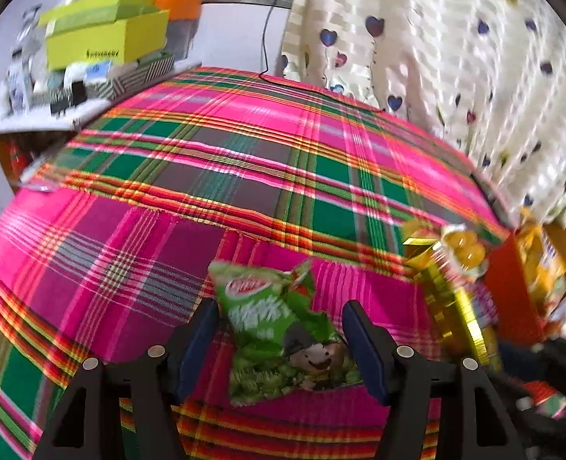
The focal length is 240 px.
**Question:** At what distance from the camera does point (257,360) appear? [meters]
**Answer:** About 0.093m from the camera.

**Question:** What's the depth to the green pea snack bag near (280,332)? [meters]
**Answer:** The depth is 0.094m.

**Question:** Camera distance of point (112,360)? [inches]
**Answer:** 3.4in, roughly.

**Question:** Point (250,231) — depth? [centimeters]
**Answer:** I'd estimate 16.2cm.

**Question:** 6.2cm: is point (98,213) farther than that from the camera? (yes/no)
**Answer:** Yes.

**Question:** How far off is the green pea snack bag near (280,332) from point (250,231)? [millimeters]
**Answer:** Roughly 83mm in a straight line.

